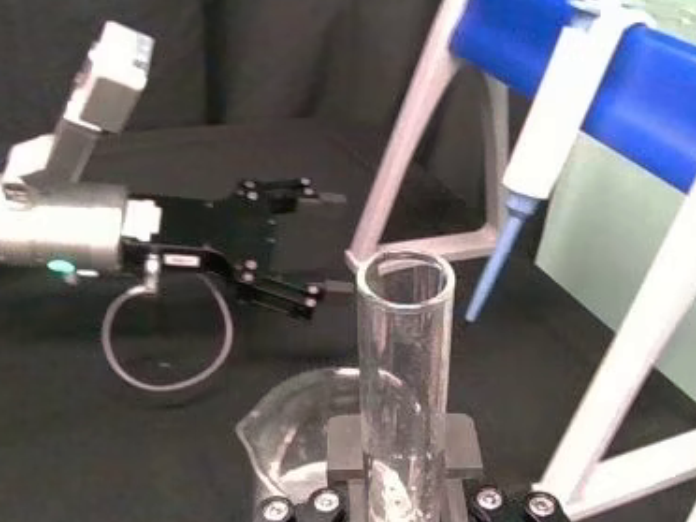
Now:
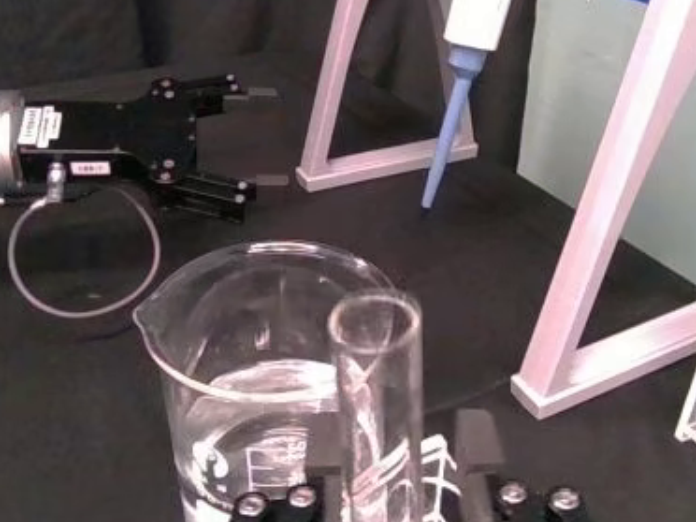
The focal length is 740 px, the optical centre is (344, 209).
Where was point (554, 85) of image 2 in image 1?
[584, 172]
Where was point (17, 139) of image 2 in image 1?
[122, 231]
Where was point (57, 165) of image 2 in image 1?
[153, 256]
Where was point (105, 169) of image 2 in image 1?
[194, 262]
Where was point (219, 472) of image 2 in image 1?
out of view
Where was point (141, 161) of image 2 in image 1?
[227, 260]
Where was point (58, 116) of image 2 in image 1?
[158, 212]
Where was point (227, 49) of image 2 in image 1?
[283, 111]
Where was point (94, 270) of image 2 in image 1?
[164, 338]
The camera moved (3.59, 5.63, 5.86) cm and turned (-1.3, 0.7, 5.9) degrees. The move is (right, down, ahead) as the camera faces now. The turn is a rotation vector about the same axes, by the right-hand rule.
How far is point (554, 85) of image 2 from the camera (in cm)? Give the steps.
Same point in image 1: (584, 172)
Lens distortion: small
Corrected for the turn = (584, 172) rotated by (1.3, -0.7, -5.9) degrees = (569, 131)
Disparity in y = 131 - 85 = 46 px
Pixels from centre = 131 - 209 = -78 px
Depth = (focal length * move down - pixels from centre * move ahead) / disparity = (740 * 5.63 - (-78) * 5.86) / 46 = (4166.2 - (-457.08)) / 46 = 4623.28 / 46 = 100.5 cm
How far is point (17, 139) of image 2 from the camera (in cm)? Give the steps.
Same point in image 1: (122, 231)
Lens distortion: small
Corrected for the turn = (122, 231) rotated by (1.3, -0.7, -5.9) degrees = (115, 238)
Disparity in y = 238 - 139 = 99 px
Pixels from centre = 238 - 209 = 29 px
Depth = (focal length * move down - pixels from centre * move ahead) / disparity = (740 * 5.63 - 29 * 5.86) / 99 = (4166.2 - 169.94) / 99 = 3996.26 / 99 = 40.4 cm
